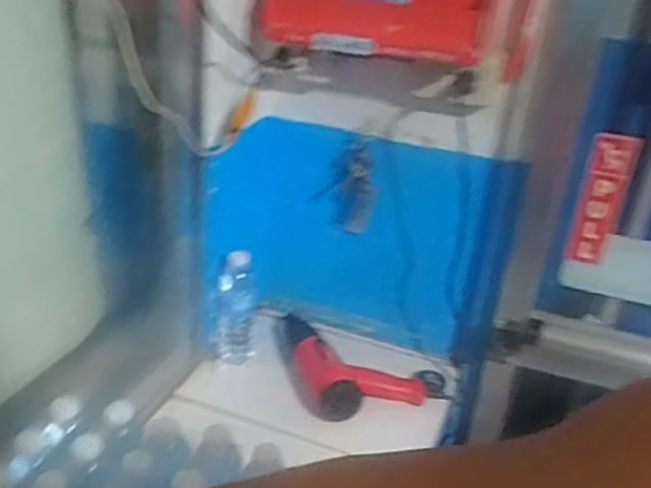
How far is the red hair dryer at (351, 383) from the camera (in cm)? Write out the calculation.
Endpoints: (276, 331), (445, 398)
Actual size ≈ 31.7 cm
Apparent size = √((445 − 276)² + (398 − 331)²) = 182 px
Focal length ≈ 720 px
Distance = focal length × actual size ÷ apparent size = 720 × 31.7 ÷ 182 = 125.4 cm
